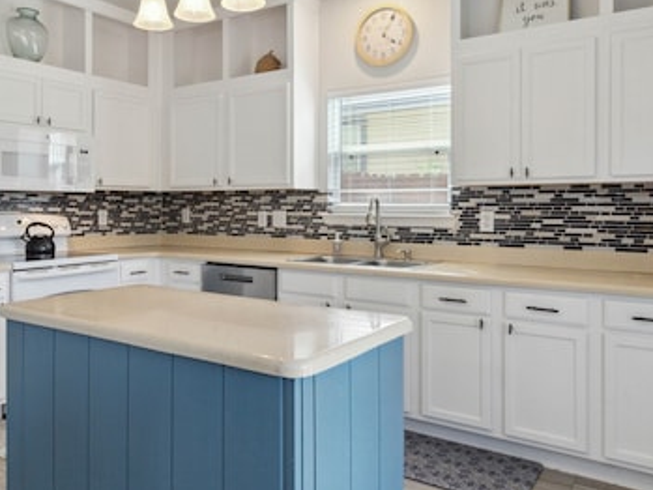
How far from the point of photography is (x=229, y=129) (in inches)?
169

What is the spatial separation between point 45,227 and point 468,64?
2.98 metres

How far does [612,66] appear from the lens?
2.99m

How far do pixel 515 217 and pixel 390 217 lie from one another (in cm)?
79

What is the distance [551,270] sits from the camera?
3.31 metres

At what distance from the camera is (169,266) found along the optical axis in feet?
13.7

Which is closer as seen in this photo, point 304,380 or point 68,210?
point 304,380

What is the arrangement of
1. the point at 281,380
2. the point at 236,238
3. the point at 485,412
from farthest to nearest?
1. the point at 236,238
2. the point at 485,412
3. the point at 281,380

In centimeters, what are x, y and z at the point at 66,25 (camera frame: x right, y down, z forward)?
(-193, -163, 412)

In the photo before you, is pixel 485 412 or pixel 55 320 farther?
pixel 485 412

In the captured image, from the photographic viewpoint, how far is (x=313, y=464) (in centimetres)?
144

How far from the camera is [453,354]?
312 cm

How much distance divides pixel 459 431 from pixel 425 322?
61 centimetres

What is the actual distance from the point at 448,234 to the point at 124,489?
2607 mm

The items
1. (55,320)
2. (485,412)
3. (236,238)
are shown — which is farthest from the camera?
(236,238)

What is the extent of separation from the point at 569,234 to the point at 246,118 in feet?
7.40

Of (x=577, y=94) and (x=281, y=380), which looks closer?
(x=281, y=380)

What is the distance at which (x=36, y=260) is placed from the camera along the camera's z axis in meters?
3.47

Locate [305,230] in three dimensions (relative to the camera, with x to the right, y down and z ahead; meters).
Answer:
(-0.16, -0.11, 4.33)

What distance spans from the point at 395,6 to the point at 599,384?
2.58 m

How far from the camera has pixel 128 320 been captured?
1.68 meters

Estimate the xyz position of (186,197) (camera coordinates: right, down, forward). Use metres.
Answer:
(-1.23, -0.42, 4.98)

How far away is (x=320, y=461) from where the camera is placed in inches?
57.8
